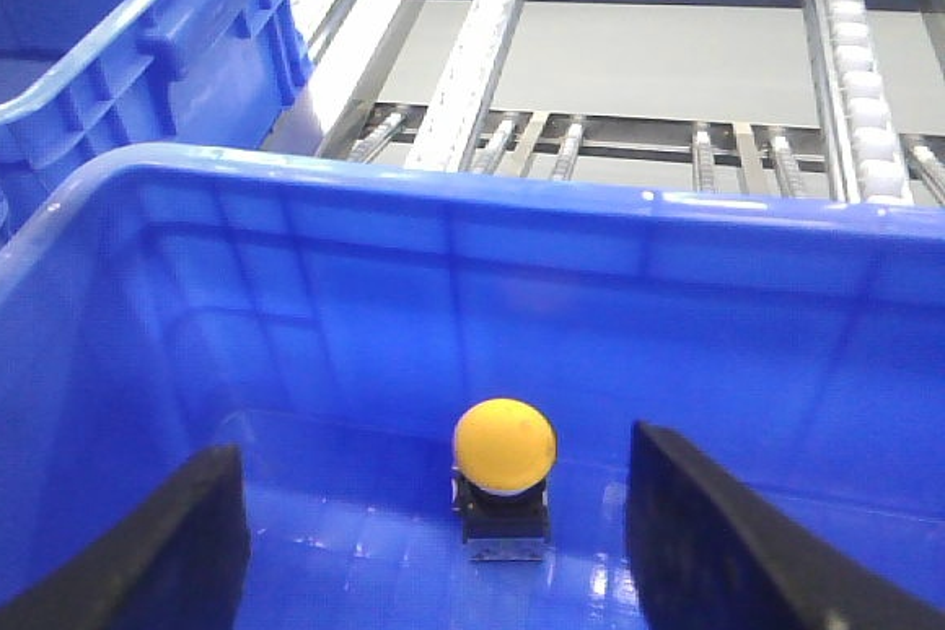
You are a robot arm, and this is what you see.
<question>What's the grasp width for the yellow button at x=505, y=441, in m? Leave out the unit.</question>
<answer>0.037</answer>
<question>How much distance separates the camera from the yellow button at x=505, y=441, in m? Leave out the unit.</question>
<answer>0.292</answer>
